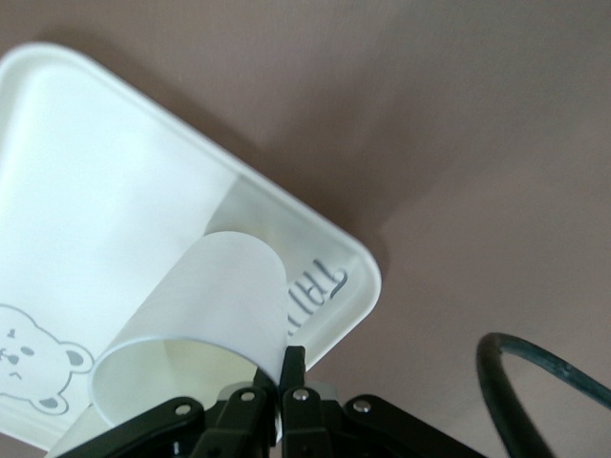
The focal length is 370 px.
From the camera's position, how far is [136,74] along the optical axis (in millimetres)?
177

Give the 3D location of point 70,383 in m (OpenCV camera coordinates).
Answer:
(-0.183, 0.117, 0.281)

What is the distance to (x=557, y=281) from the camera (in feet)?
0.70

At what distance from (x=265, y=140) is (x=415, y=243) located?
0.328ft

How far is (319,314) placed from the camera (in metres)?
0.23

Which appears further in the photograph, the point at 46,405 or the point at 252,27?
the point at 46,405

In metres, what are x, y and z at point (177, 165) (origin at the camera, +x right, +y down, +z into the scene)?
(-0.068, -0.034, 0.193)

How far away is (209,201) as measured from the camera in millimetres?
201

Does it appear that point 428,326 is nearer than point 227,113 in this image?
No

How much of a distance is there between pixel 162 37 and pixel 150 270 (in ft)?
0.43

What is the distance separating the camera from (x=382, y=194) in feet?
0.65

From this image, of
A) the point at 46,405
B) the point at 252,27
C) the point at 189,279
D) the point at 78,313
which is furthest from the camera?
the point at 46,405

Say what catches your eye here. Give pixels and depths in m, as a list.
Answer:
- cup (220, 286): 0.139 m
- tray (96, 191): 0.204 m

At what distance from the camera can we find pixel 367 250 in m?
0.21

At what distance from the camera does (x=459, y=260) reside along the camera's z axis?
0.694ft

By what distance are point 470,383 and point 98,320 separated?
25.8 cm

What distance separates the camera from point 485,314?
8.95 inches

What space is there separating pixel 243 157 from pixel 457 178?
111mm
